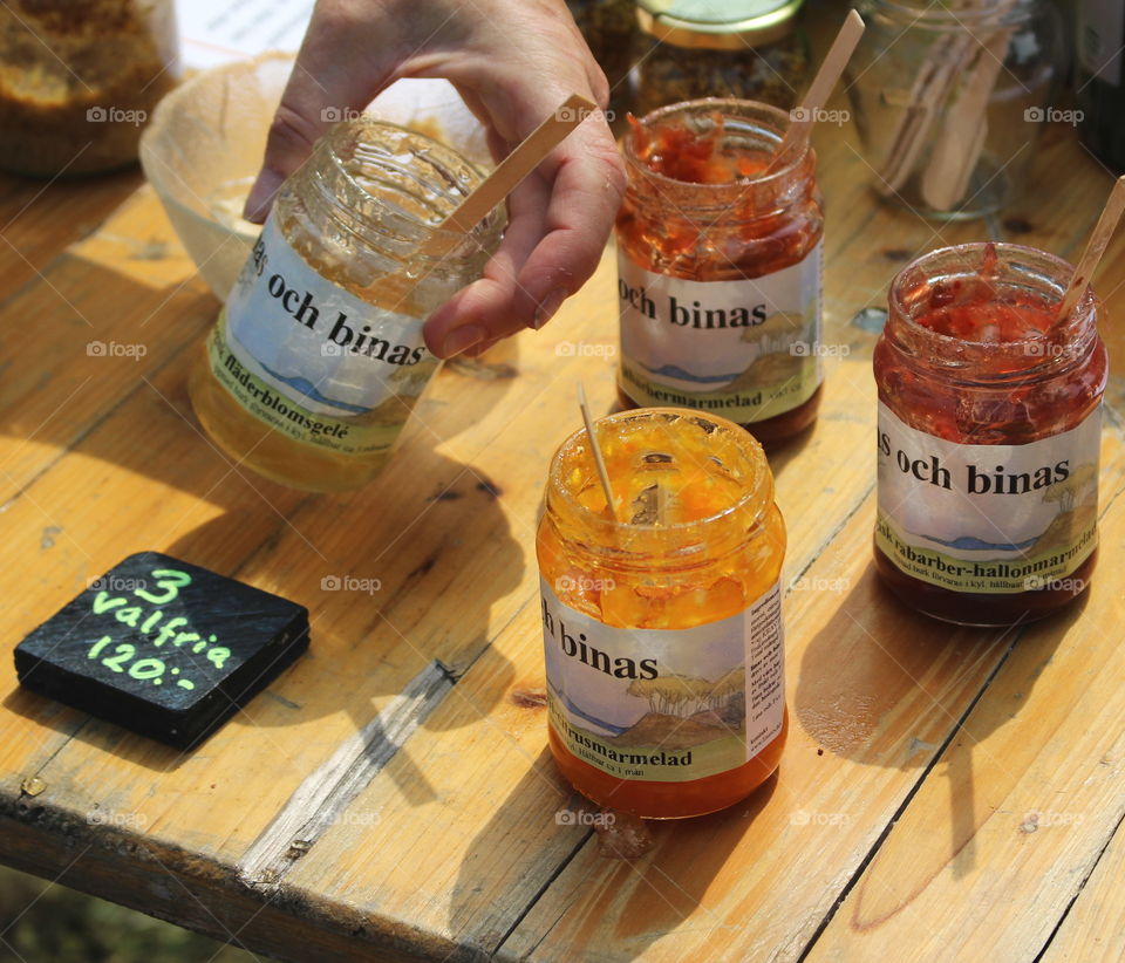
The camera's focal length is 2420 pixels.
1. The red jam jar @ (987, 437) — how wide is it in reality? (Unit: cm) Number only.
6.5
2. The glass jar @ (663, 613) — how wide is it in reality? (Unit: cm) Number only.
6.5
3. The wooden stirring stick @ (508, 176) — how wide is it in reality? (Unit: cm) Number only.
0.8
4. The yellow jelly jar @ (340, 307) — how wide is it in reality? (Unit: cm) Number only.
6.6
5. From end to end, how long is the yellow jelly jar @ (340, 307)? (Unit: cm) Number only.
11.8
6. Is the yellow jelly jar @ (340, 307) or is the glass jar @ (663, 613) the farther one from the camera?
yellow jelly jar
